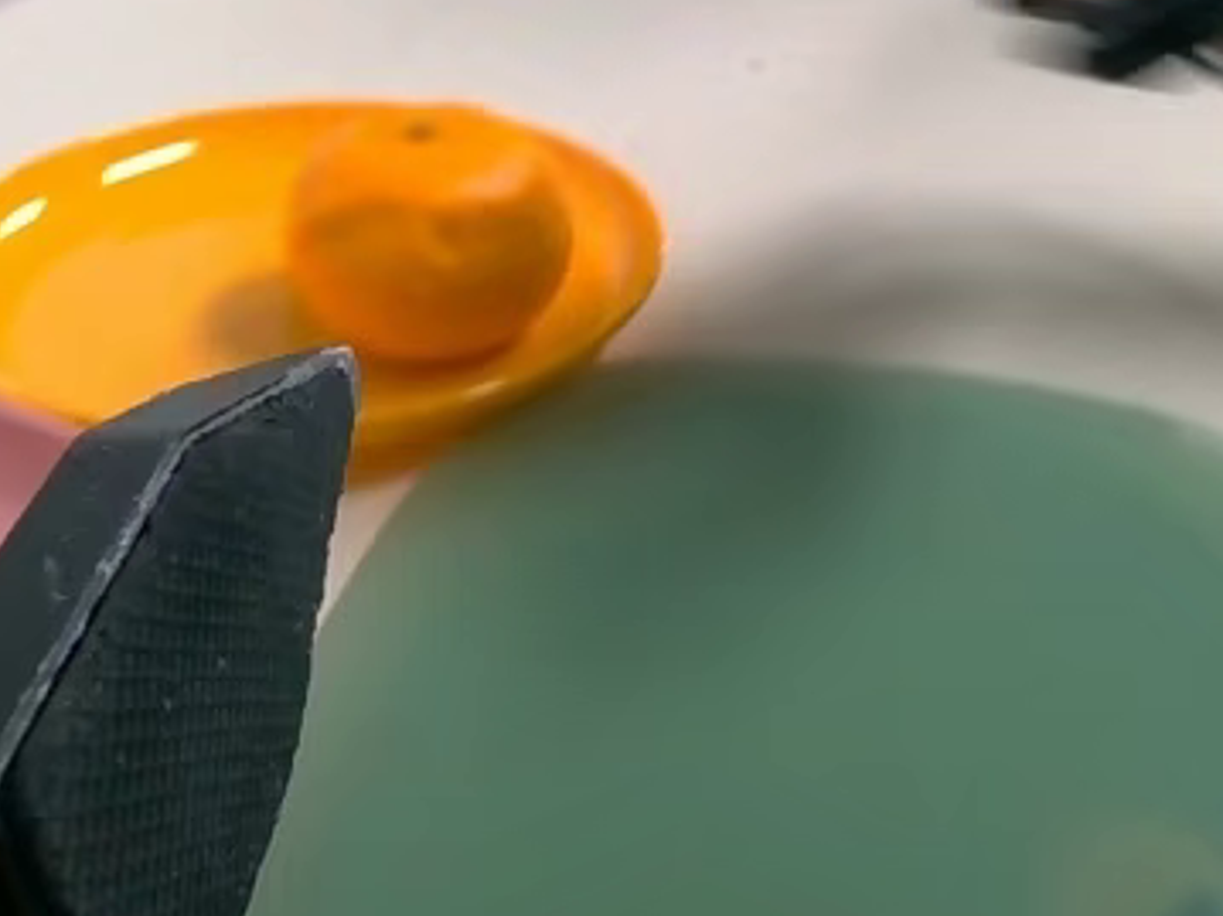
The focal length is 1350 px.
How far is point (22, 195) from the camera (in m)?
0.40
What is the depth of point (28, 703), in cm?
5.9
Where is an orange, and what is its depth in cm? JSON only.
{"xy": [434, 223], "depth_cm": 31.8}
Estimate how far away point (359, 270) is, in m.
0.32
